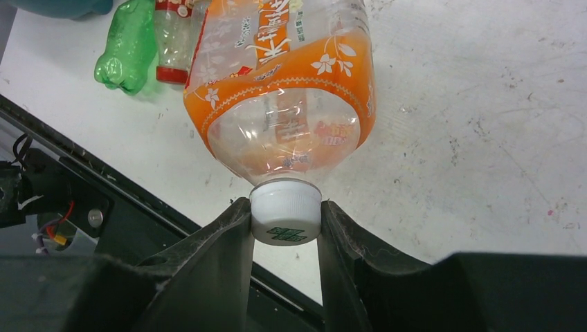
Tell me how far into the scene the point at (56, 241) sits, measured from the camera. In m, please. 0.476 m.
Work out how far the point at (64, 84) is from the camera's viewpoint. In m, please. About 0.494 m from the camera.
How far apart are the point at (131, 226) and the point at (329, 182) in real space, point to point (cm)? Approximately 30.8 cm.
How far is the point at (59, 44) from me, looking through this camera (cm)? Its depth is about 49.6 cm.
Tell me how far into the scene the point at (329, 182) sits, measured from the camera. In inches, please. The point at (329, 182) sits about 14.2 in away.
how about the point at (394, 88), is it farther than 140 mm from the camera yes
